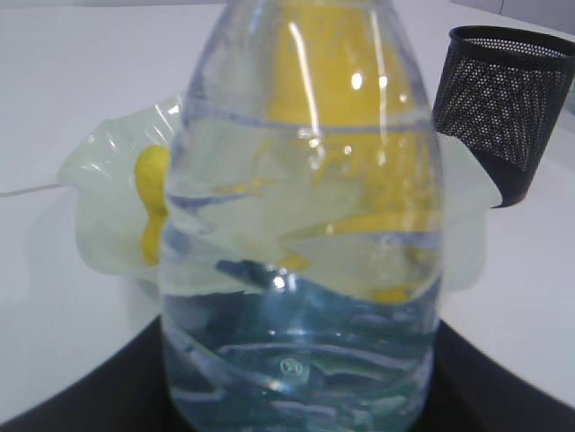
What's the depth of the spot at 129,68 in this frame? That's 20.0 inches.
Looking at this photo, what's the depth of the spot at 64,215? The camera is 10.9 inches from the spot at 64,215.
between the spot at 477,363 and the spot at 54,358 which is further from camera The spot at 54,358 sits farther back.
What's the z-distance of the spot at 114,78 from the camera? Maybe 19.0 inches.
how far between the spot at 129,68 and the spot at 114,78 About 1.3 inches.
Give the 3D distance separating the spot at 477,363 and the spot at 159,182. It's about 4.7 inches.
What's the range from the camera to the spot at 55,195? 11.6 inches from the camera.
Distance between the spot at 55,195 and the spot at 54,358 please I'd say 5.4 inches.
